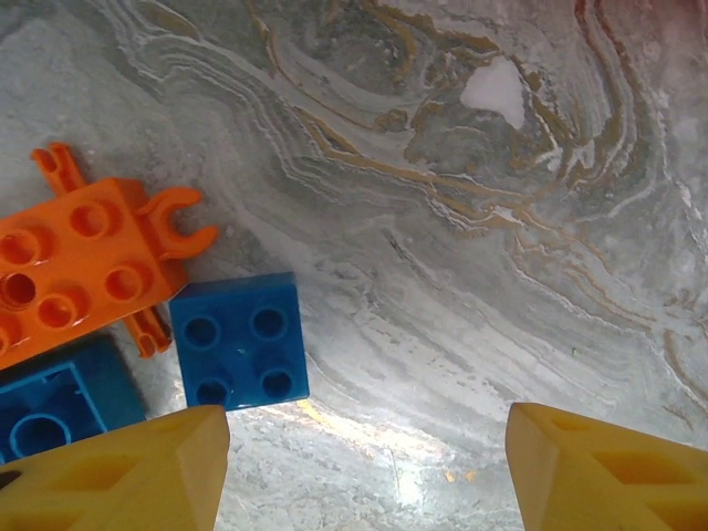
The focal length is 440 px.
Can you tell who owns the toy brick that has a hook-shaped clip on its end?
No, I can't tell who owns it from the photo.

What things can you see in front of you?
Toy bricks, a marbled surface and yellow gripper fingers.

Please tell me the depth of the orange brick seen at (77, 266) as seen from the camera. (in centimeters)
10.1 centimeters

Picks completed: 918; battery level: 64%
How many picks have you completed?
918 picks

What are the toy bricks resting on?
They are resting on a grey marbled surface with brown veins.

